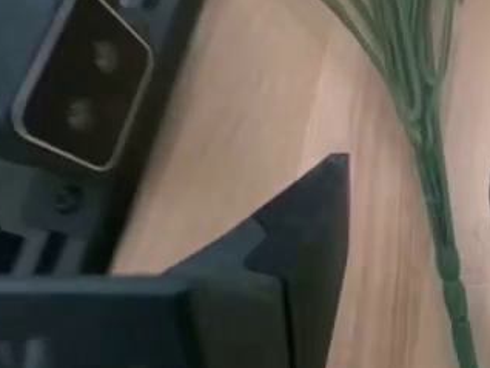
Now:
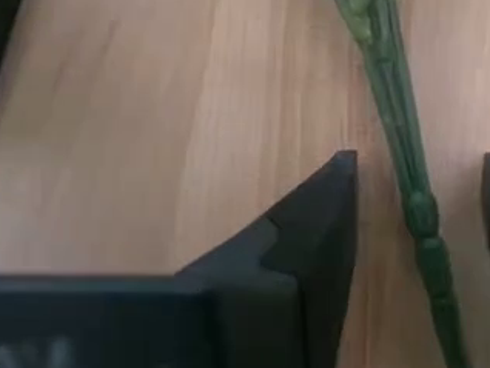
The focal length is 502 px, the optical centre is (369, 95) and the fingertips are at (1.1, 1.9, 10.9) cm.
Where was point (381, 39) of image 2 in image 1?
[427, 142]
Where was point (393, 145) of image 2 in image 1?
[434, 218]
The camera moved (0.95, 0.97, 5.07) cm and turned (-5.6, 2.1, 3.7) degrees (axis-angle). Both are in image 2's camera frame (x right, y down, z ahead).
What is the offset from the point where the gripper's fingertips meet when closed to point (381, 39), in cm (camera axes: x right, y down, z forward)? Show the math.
Same point in image 1: (427, 142)
Lens distortion: small
With the camera's turn undone = (427, 142) rotated by (5.6, -2.1, -3.7) degrees = (410, 90)
Disparity in y = 90 − 39 = 51 px
Pixels from centre = 90 − 95 = -5 px
Depth = (focal length × move down − pixels from centre × move ahead) / disparity = (502 × 0.97 − (-5) × 5.07) / 51 = (486.94 − (-25.35)) / 51 = 512.29 / 51 = 10.0 cm
Right of the camera = (x − centre x) × depth / focal length = (381 − 369) × 10.0 / 502 = 0.2 cm
Down from the camera = (y − centre y) × depth / focal length = (39 − 95) × 10.0 / 502 = -1.1 cm
Offset = (right, down, depth) − fingertips = (0.2, -1.1, 10.0) − (1.1, 1.9, 10.9) = (-0.9, -3.0, -0.9) cm
If I closed now, would that point be between the fingertips? no
